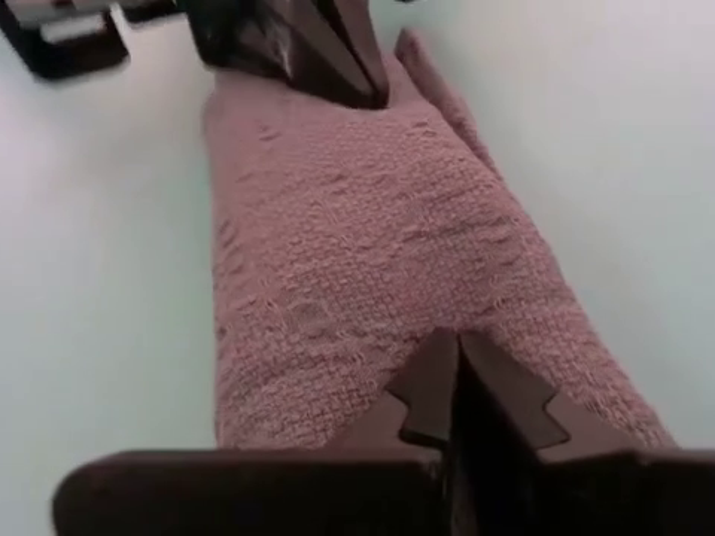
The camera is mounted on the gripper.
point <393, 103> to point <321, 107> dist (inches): 0.9
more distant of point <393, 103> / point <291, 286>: point <393, 103>
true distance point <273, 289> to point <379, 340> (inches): 1.1
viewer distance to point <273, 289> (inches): 4.3
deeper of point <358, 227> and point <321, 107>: point <321, 107>
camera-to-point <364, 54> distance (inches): 6.2
